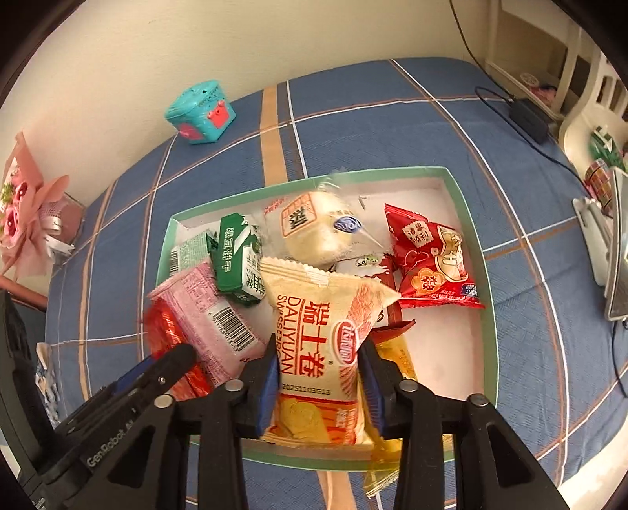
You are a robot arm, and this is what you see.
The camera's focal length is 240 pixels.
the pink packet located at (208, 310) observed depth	16 cm
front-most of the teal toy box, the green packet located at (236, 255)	the green packet
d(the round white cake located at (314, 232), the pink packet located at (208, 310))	9 cm
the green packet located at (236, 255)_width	4 cm
